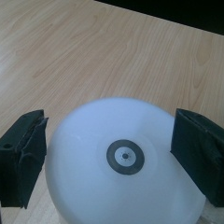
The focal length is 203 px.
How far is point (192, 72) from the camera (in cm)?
32.6
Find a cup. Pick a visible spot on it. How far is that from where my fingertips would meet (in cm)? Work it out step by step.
Where the fingertips would meet: at (106, 123), depth ≈ 11.2 cm
Cup: at (128, 172), depth ≈ 9.0 cm
Ahead = object depth - fingertip depth = 9.0 - 11.2 = -2.2 cm
Right of the fingertips ≈ 0.8 cm
Down from the fingertips ≈ 2.0 cm
Total distance = √(ahead² + right² + down²) = √((-2.2)² + 0.8² + 2.0²) = 3.1 cm
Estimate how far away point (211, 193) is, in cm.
7.2
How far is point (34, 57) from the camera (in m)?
0.329
